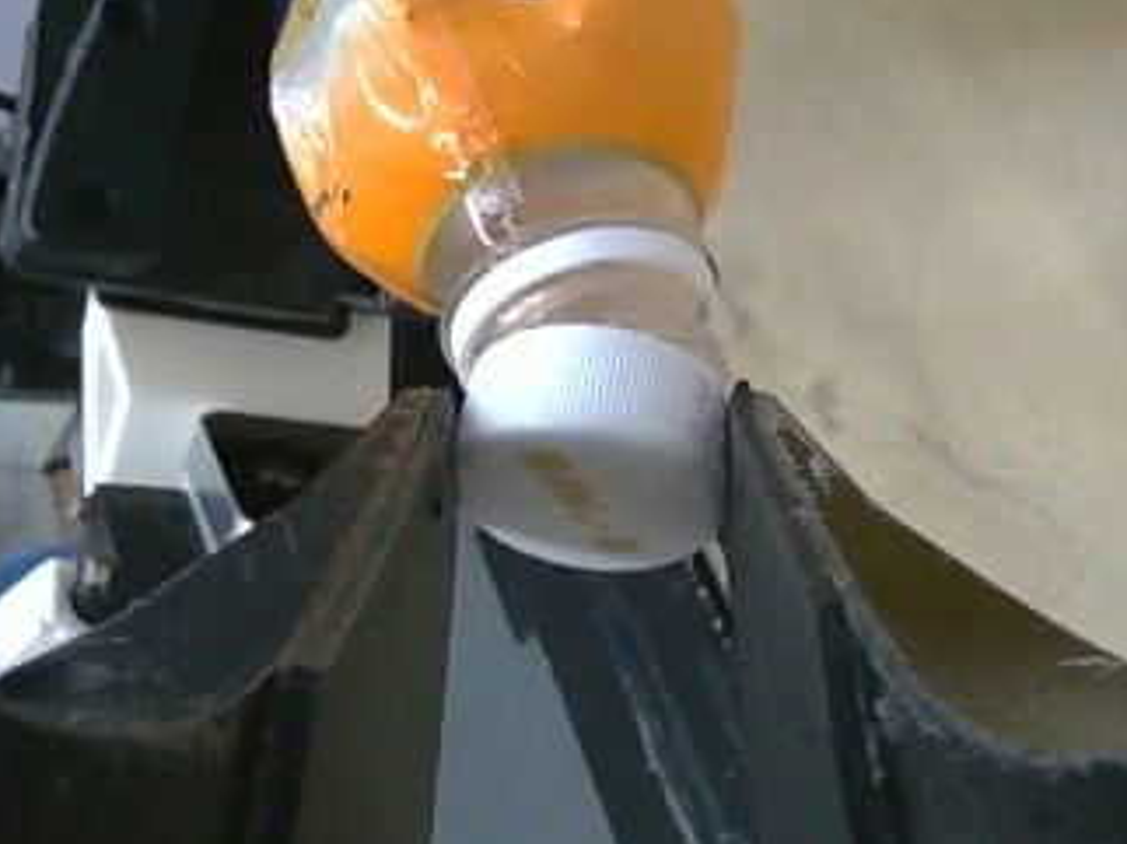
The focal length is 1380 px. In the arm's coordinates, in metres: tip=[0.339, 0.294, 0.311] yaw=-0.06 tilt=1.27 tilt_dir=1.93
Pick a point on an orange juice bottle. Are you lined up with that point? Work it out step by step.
Orange juice bottle: at (505, 33)
Going straight down, the gripper lands at: (596, 403)
Gap right in the image ≈ -0.012 m
Gap up in the image ≈ 0.045 m
Image right, in the arm's axes = (cos(yaw), sin(yaw)) = (cos(-0.06), sin(-0.06)) = (0.998, -0.060)
Image up, in the arm's axes = (-sin(yaw), cos(yaw)) = (0.060, 0.998)
Move = gap right · image right + gap up · image up = -0.012 · (0.998, -0.060) + 0.045 · (0.060, 0.998) = (-0.009, 0.046) m
Target = tip + move = (0.339, 0.294) + (-0.009, 0.046) = (0.330, 0.340) m
Distance to move = √((-0.009)² + 0.046²) = 0.047 m
Lined up (within 0.02 m)? 0.047 ≥ 0.02, so no
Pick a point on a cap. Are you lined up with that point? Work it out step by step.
Cap: at (593, 436)
Going straight down, the gripper lands at: (596, 403)
Gap right in the image ≈ 0.005 m
Gap up in the image ≈ -0.004 m
Image right, in the arm's axes = (cos(yaw), sin(yaw)) = (cos(-0.06), sin(-0.06)) = (0.998, -0.060)
Image up, in the arm's axes = (-sin(yaw), cos(yaw)) = (0.060, 0.998)
Move = gap right · image right + gap up · image up = 0.005 · (0.998, -0.060) + (-0.004) · (0.060, 0.998) = (0.005, -0.004) m
Target = tip + move = (0.339, 0.294) + (0.005, -0.004) = (0.344, 0.290) m
Distance to move = √(0.005² + (-0.004)²) = 0.006 m
Lined up (within 0.02 m)? 0.006 < 0.02, so yes
